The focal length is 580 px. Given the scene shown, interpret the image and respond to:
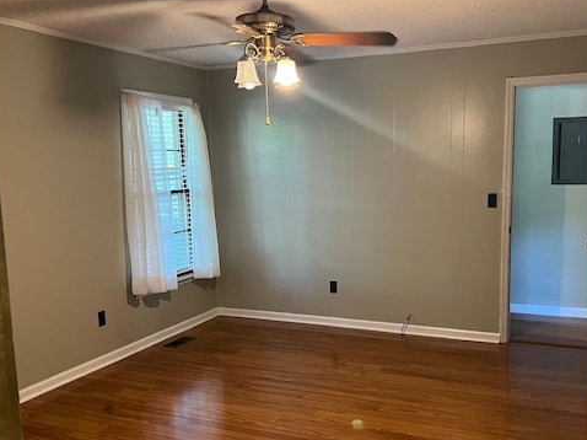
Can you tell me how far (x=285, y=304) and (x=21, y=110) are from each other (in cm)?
266

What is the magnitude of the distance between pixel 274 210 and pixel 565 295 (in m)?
2.80

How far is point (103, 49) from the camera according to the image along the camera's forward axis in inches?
165

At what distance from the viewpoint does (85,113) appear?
159 inches

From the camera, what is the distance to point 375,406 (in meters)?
3.34

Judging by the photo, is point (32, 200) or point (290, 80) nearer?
point (290, 80)

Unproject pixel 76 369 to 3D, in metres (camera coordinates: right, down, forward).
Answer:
(-1.47, 1.02, 4.01)

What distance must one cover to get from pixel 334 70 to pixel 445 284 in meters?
1.94

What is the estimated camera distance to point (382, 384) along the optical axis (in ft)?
12.1

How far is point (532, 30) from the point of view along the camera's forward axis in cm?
388

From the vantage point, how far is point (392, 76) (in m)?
4.54

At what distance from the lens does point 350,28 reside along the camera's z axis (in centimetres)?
379

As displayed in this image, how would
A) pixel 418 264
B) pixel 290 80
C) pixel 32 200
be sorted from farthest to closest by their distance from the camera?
1. pixel 418 264
2. pixel 32 200
3. pixel 290 80

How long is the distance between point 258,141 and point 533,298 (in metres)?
2.95

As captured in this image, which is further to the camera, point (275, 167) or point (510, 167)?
point (275, 167)

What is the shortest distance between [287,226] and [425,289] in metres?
1.32

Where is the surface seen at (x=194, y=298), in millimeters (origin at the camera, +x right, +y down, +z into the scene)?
(-874, 694, 5194)

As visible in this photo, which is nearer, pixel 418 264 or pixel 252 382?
pixel 252 382

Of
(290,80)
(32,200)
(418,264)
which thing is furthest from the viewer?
(418,264)

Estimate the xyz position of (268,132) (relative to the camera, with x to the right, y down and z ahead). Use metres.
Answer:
(-0.21, -0.76, 5.08)

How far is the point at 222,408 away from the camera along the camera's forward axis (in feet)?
11.2

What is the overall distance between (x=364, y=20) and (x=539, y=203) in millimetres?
2708

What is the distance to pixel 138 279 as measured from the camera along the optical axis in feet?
14.4
